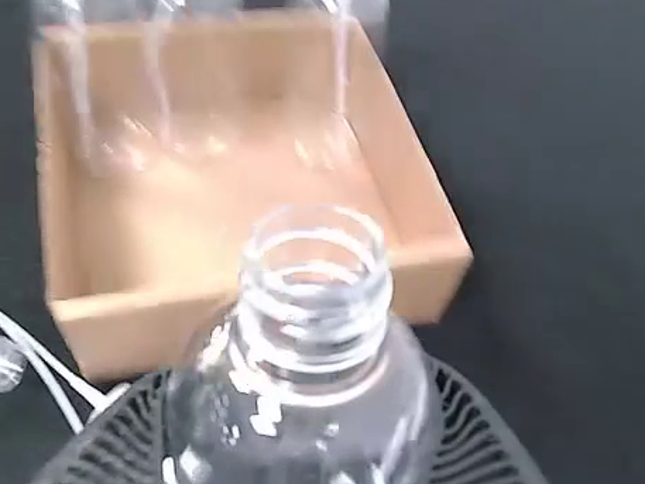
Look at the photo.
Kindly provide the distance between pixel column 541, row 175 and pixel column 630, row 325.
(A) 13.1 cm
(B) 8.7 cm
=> (B)
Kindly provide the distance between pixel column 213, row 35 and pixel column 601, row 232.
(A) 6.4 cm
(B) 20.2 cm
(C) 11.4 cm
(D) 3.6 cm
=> (B)
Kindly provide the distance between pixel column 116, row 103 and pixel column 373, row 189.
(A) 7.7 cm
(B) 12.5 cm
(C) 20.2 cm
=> (B)
